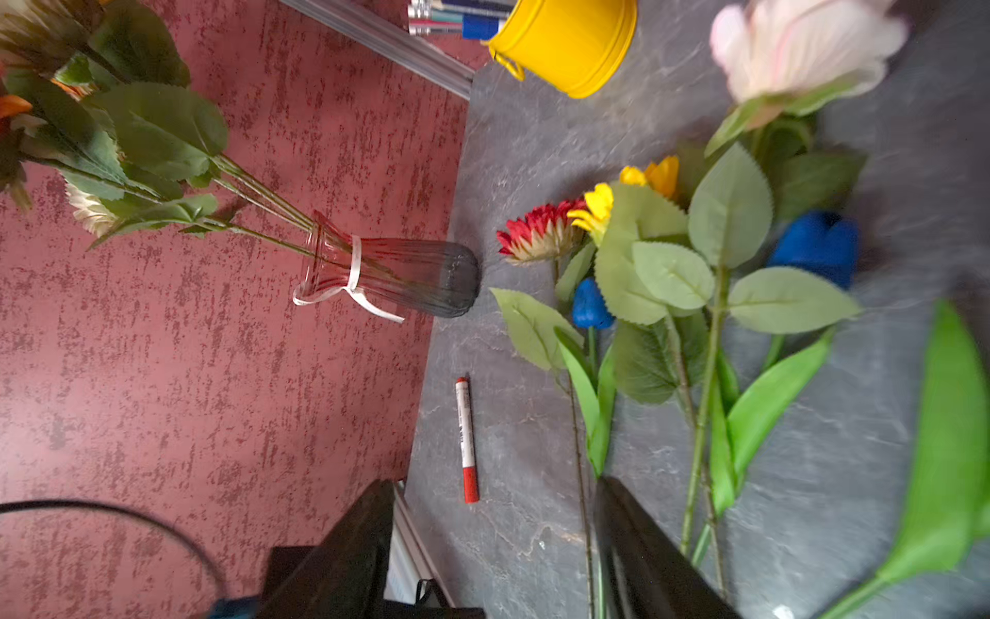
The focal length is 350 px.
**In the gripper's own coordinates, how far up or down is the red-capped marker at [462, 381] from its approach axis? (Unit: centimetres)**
21 cm down

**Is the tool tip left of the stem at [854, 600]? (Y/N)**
Y

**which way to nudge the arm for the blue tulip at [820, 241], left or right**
right

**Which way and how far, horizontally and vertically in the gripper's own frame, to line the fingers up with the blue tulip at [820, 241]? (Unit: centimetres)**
16 cm right; 4 cm up

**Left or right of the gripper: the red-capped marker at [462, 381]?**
left

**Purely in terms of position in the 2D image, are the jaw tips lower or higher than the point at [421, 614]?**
higher

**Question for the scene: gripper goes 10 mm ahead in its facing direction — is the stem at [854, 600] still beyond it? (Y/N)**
Y

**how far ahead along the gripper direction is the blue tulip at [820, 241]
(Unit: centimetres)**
approx. 10 cm

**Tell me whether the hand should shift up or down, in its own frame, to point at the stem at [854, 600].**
down

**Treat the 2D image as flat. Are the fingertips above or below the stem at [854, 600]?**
above

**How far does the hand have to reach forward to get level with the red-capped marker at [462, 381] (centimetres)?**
approx. 32 cm

